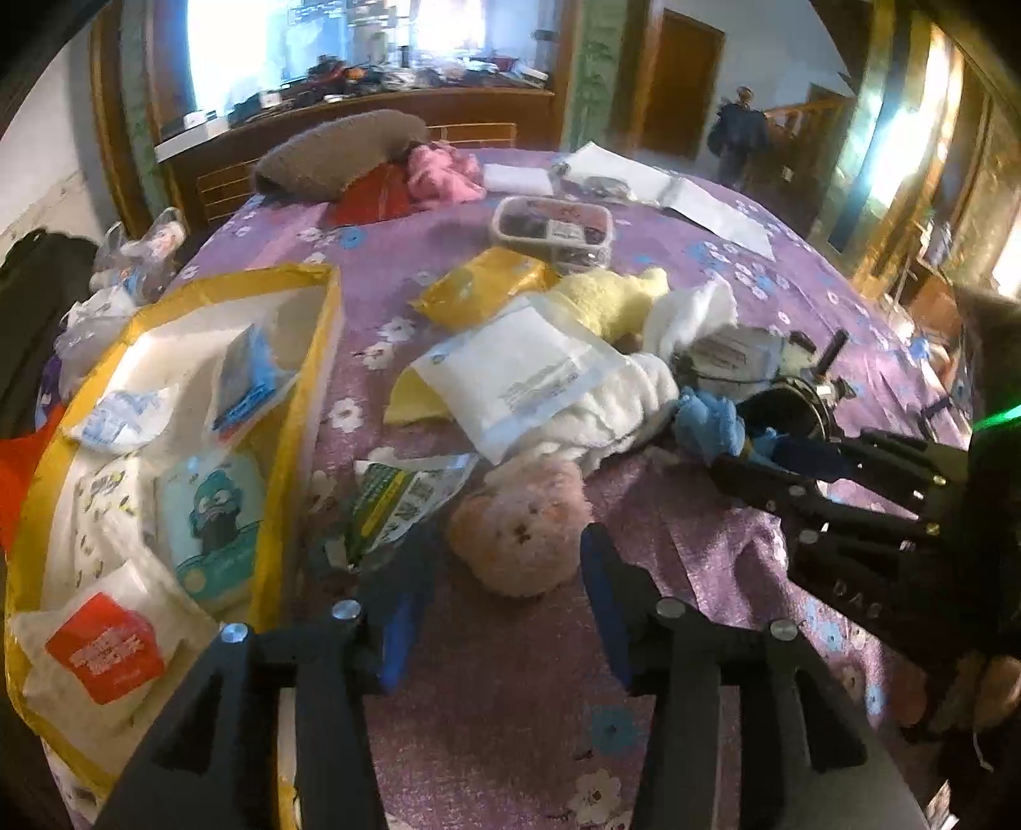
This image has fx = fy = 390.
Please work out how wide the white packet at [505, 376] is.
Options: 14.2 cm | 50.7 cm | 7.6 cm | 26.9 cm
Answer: 7.6 cm
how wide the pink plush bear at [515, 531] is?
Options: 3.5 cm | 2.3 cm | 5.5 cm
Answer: 5.5 cm
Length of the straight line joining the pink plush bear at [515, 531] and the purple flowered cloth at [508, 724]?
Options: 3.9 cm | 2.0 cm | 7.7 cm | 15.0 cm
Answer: 7.7 cm
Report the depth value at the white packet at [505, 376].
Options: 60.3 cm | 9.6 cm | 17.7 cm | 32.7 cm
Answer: 17.7 cm
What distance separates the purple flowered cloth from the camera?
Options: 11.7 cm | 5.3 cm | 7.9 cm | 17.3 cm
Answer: 11.7 cm
